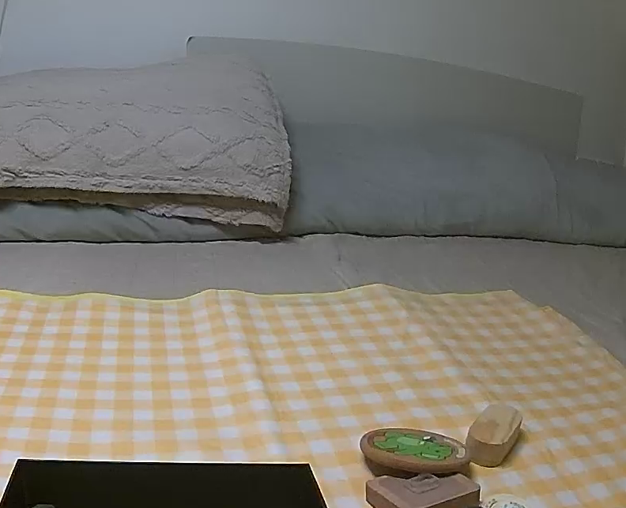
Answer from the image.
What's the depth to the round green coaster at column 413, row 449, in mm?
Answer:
469 millimeters
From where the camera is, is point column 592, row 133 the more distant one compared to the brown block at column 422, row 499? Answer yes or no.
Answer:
yes
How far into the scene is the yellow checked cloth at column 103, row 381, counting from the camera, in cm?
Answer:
57.8 centimeters
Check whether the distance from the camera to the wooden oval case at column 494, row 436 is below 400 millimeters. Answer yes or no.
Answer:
no
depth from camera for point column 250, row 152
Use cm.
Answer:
108.1 centimeters
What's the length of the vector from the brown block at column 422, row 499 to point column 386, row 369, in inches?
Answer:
10.2 inches
